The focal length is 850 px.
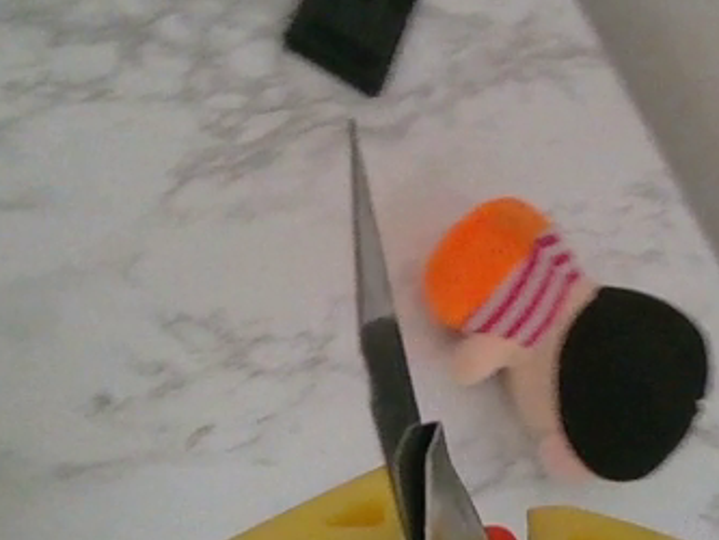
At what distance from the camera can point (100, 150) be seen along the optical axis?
1.473 ft

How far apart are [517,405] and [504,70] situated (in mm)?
259

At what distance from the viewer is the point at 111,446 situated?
39.5 cm

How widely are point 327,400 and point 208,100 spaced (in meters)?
0.18

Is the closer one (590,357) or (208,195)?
(590,357)

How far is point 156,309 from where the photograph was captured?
42.8 cm

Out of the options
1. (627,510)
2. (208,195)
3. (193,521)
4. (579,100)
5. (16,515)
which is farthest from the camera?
(579,100)

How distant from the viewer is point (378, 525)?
82mm

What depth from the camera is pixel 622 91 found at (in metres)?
0.66

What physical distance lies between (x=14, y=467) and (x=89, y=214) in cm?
12.4

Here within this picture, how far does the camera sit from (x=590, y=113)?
62.6 centimetres

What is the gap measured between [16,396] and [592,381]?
0.27 metres

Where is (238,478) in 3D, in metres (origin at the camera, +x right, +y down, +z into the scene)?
(-0.056, 0.099, 0.411)

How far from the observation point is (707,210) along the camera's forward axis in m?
0.69

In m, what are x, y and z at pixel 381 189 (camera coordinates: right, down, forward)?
(0.014, -0.049, 0.515)

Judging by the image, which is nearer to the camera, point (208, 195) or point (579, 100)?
point (208, 195)

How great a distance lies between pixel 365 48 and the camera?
523 mm

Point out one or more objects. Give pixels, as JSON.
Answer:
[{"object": "knife", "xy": [378, 294]}]
